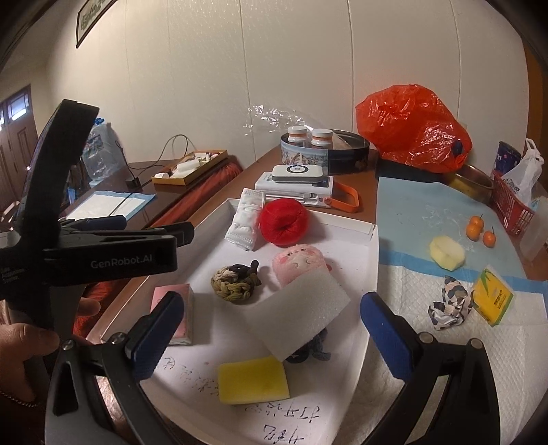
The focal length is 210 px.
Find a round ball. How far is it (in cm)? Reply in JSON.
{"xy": [283, 221], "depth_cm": 28.7}
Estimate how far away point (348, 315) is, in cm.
21.6
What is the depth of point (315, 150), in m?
0.472
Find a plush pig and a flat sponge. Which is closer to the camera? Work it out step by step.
Plush pig: at (298, 265), depth ~ 22.7 cm
Flat sponge: at (253, 380), depth ~ 14.5 cm
Compare the depths: 14.5 < 22.7
Closer: flat sponge
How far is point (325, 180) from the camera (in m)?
0.390
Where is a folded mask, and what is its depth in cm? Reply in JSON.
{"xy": [244, 219], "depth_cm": 30.6}
